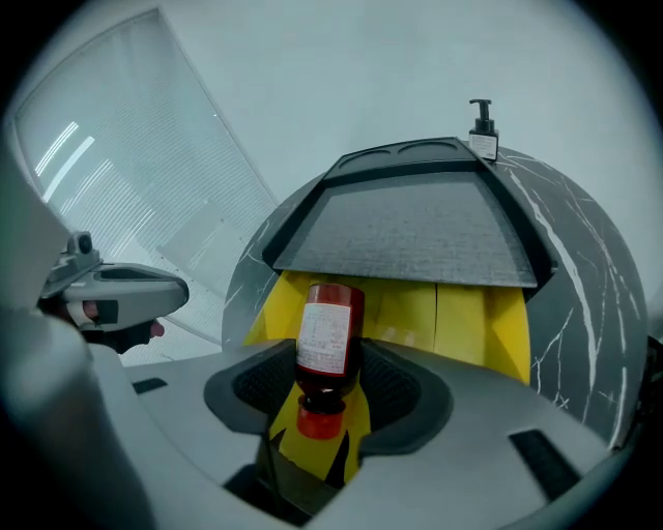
- Camera-to-spot at pixel (x=259, y=176) range? Reply in plain English.
- It's about 954 mm away.
- Can you tell how far the spot at pixel (x=197, y=282) is from the camera? Reply in plain English.
- I'd say 702 mm.
- Find the distance between the spot at pixel (x=263, y=186) and the camera. Reply in plain English.
- The depth is 1000 mm.
- depth from camera for the spot at pixel (x=351, y=134)
Reply in plain English.
- Maybe 595 mm.
